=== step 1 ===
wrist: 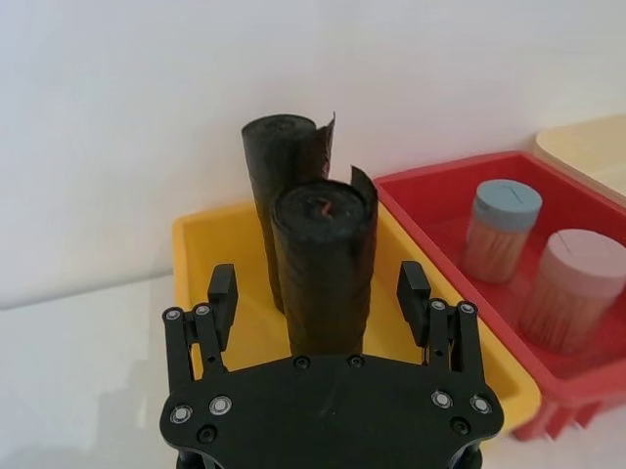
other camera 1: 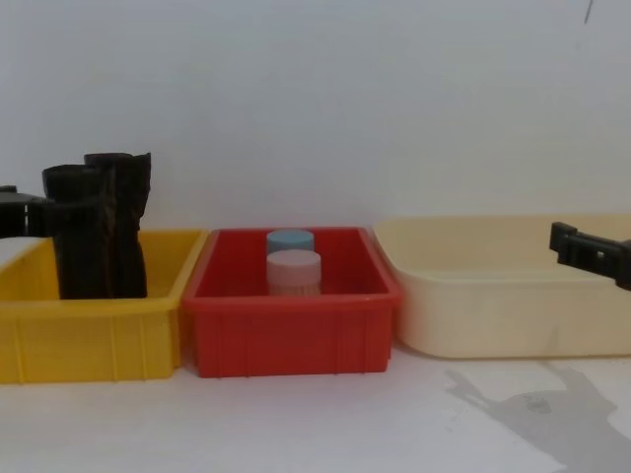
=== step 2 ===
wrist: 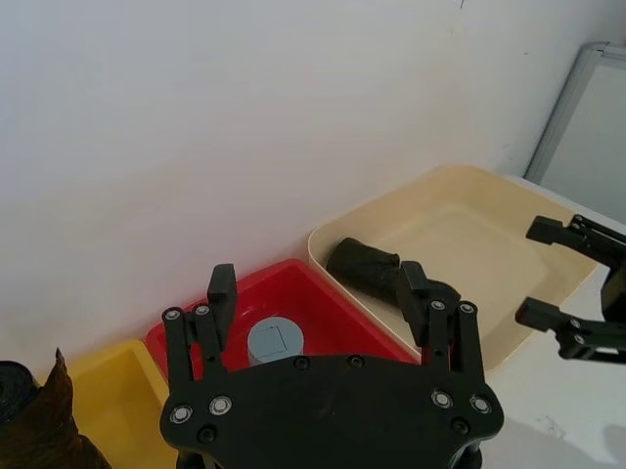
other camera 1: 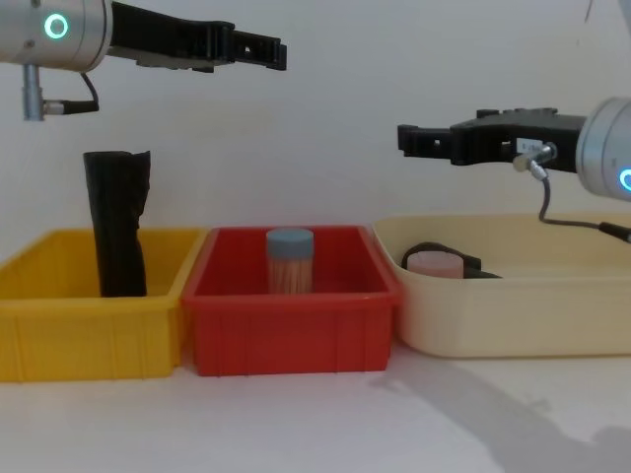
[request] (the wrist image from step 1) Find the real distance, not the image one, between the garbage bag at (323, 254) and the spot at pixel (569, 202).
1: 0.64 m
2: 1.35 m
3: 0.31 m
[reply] 3
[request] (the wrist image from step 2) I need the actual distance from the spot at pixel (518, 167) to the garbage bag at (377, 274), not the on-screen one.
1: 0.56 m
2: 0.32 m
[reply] 1
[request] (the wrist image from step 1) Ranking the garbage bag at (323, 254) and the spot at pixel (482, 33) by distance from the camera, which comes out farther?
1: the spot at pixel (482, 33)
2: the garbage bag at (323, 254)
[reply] 1
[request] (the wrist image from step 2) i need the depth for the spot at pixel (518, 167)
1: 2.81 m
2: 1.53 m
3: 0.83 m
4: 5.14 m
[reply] 3
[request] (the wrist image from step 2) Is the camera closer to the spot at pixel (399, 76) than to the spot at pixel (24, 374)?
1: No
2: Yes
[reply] 1
